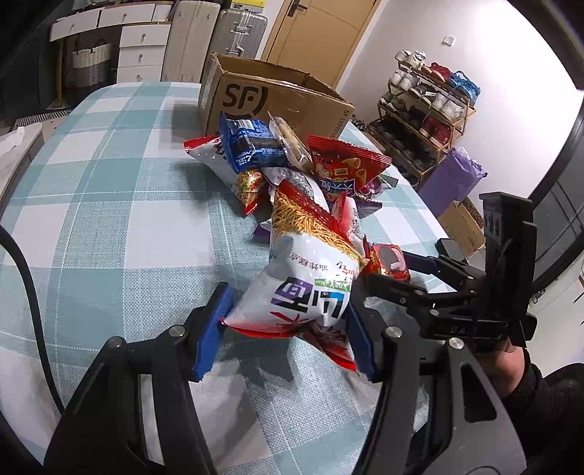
Judging from the image, how far is the checked tablecloth at 109,219 from the blue bag at 252,142?
a: 0.18 m
b: 0.88 m
c: 0.40 m
a
distance camera the checked tablecloth at 109,219
a: 0.20 m
b: 0.29 m
a
distance camera pixel 456,221
a: 1.36 m
b: 0.91 m
a
Tell me the distance from the viewpoint to the open SF cardboard box at 277,106.
a: 0.23 m
b: 0.32 m
c: 0.16 m
b
Any idea how far the open SF cardboard box at 277,106 is from pixel 456,221?
a: 1.13 m
b: 1.69 m
c: 2.53 m
d: 0.76 m
b
What's the camera-distance offset of the shoe rack at 422,106 beyond pixel 293,122?
a: 0.65 m
b: 1.21 m
b
